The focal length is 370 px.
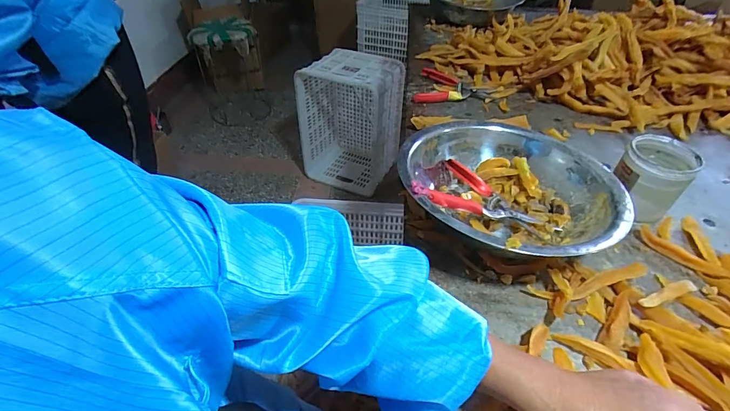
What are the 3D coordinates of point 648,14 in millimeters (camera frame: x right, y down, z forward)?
(654, -439, 845)

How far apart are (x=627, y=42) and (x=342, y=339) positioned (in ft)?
2.94

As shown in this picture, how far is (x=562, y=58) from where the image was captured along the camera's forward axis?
72.0 cm

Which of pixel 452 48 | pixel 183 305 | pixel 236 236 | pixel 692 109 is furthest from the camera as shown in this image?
pixel 452 48

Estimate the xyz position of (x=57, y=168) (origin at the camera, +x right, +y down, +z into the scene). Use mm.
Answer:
(-137, -16, 164)

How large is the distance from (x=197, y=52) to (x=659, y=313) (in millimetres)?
2474

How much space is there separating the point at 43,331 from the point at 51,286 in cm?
1.9

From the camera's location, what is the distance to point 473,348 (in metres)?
0.28

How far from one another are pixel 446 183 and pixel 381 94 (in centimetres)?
97.2

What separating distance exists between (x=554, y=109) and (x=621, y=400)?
62.1 cm

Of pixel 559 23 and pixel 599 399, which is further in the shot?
pixel 559 23

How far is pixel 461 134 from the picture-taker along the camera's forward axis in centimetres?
56.2

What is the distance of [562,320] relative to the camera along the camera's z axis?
15.35 inches

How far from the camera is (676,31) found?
0.77 metres

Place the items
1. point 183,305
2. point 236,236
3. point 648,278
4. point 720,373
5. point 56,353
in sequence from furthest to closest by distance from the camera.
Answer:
point 648,278
point 720,373
point 236,236
point 183,305
point 56,353

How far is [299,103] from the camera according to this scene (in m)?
1.57

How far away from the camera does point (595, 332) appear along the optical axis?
38.5 centimetres

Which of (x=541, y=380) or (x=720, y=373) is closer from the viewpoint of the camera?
(x=541, y=380)

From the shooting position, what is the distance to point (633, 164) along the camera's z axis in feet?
1.60

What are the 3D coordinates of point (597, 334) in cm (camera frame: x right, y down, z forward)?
(24.2, 13.4, 38.2)

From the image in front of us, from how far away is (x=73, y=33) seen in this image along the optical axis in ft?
2.59

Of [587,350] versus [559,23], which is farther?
[559,23]

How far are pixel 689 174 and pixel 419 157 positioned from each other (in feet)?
1.11
